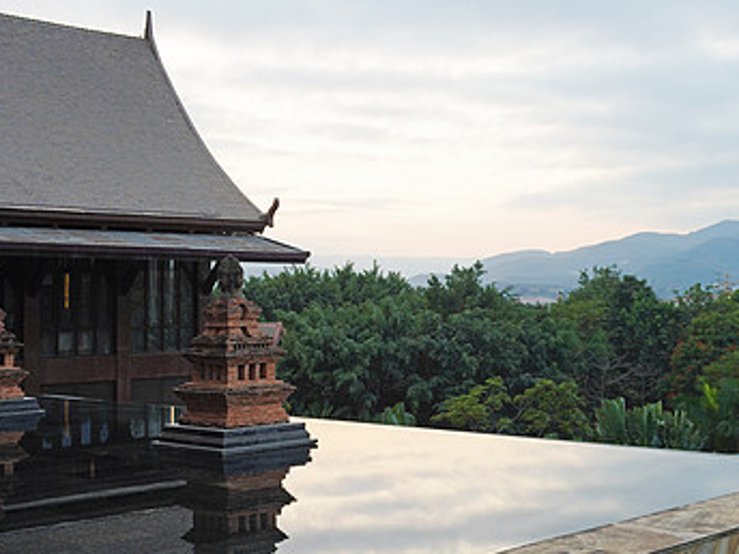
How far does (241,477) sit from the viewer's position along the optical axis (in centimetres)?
656

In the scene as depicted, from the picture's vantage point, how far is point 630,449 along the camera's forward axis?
298 inches

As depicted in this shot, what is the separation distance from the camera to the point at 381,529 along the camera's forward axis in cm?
494

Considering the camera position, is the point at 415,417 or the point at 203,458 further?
the point at 415,417

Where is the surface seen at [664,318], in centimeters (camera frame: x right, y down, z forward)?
(904, 129, 3114)

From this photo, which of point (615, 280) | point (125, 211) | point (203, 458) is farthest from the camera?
point (615, 280)

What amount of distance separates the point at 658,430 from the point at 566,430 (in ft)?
7.26

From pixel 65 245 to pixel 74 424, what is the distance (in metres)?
7.86

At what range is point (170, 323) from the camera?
20864mm

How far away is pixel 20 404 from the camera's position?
32.6 feet

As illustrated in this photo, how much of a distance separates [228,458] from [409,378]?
18.3 m

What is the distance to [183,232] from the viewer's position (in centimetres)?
2011

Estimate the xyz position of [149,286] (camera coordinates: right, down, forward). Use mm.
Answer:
(-4364, 190, 20609)

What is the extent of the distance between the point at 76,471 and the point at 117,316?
13205 millimetres

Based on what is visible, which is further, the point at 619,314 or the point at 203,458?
the point at 619,314

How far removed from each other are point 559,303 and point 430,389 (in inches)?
513

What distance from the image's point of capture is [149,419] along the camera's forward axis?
9.94 meters

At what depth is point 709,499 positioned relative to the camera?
5.22 m

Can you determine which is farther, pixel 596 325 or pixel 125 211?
pixel 596 325

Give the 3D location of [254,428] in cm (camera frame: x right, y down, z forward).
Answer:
(-80, 106, 728)

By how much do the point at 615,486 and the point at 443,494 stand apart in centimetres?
99

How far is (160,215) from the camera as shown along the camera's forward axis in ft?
63.0

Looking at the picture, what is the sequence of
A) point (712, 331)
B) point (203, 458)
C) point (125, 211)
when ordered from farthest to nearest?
point (712, 331) → point (125, 211) → point (203, 458)
